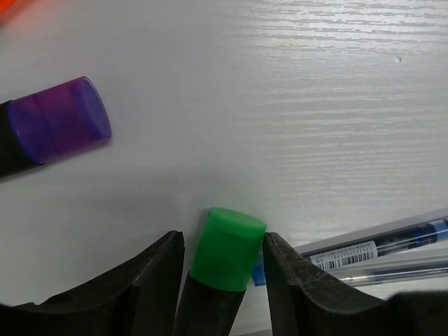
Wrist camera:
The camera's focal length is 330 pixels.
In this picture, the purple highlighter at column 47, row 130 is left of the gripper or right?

left

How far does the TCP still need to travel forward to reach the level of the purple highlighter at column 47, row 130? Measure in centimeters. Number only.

2

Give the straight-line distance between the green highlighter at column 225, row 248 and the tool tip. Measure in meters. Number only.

0.01

